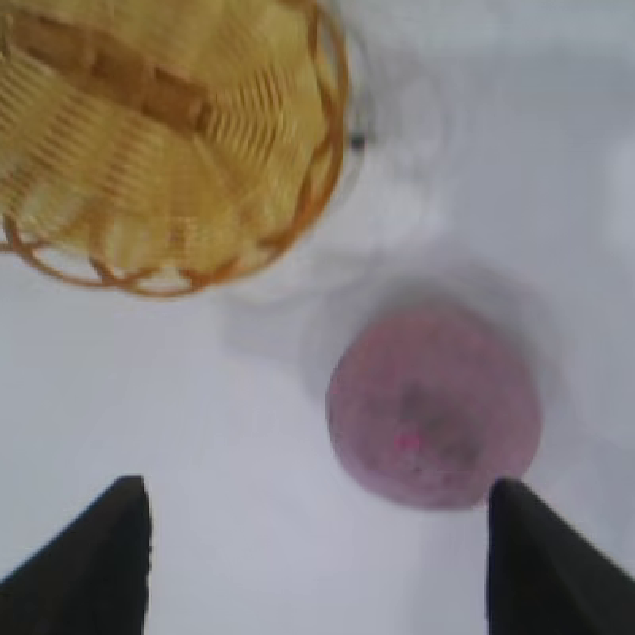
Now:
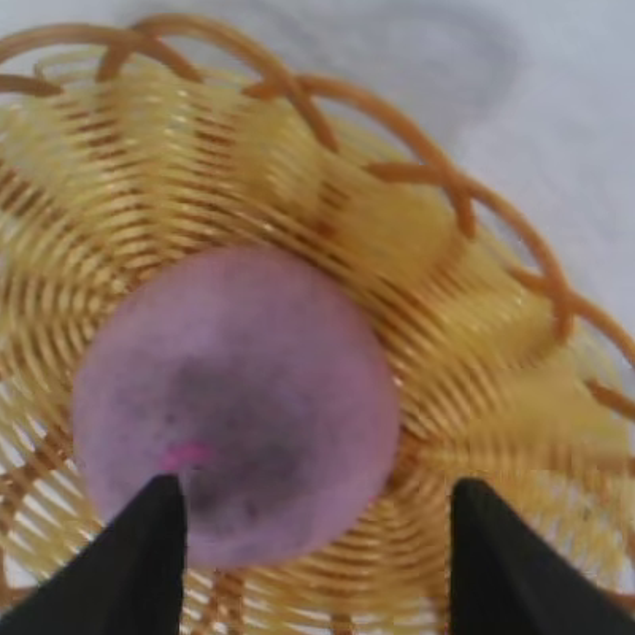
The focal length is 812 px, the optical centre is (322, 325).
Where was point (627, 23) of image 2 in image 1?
out of view
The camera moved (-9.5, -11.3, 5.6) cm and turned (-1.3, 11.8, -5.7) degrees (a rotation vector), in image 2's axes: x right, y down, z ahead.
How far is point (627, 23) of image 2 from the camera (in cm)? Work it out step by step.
Match in image 1: out of view, so can't triangulate
Estimated depth ~ 17.4 cm
